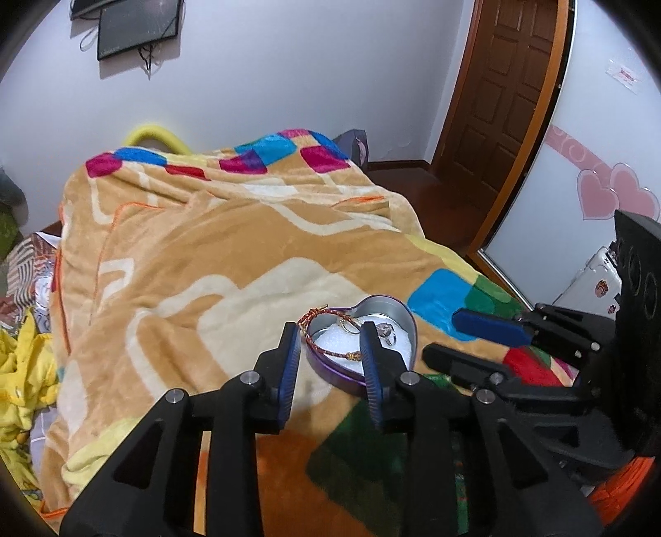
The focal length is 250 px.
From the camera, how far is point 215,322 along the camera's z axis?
0.230m

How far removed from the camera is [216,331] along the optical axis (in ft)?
0.730

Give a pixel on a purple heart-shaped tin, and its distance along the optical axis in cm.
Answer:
[395, 308], 24.1 cm

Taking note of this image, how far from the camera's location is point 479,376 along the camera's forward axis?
4.12 inches

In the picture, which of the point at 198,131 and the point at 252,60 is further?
the point at 198,131

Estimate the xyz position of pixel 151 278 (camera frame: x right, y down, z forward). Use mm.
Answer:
(-211, 14, 244)

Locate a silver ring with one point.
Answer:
[386, 331]

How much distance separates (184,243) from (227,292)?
87mm

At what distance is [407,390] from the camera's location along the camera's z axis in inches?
2.81

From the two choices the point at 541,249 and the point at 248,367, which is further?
the point at 541,249

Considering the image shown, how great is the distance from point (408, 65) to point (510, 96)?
0.735 m

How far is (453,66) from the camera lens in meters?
1.339

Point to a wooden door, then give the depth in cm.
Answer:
(508, 91), 108.5 cm

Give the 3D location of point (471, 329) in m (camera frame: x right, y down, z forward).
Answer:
(0.096, 0.043, 0.151)

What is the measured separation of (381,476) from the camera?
0.144 meters

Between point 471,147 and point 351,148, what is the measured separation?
39.88 inches

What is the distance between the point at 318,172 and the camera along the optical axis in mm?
619

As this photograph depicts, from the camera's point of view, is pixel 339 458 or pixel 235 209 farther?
pixel 235 209

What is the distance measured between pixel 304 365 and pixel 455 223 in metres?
1.605

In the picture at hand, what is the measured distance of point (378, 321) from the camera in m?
0.236
